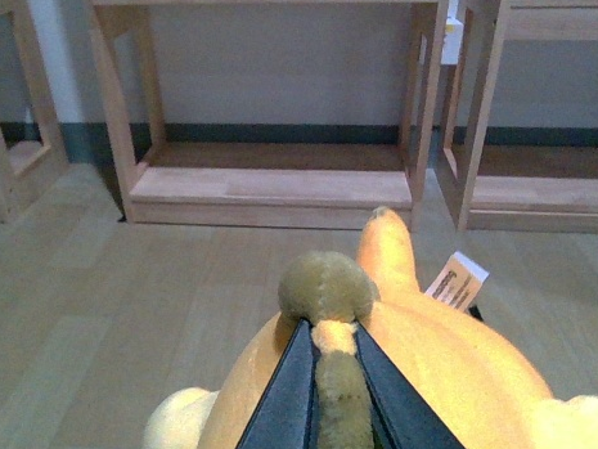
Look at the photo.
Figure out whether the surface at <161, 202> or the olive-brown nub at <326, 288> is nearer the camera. the olive-brown nub at <326, 288>
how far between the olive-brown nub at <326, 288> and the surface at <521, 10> around 98.1 cm
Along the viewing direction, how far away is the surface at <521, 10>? around 91.0 cm
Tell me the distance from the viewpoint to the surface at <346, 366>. around 8.2 cm
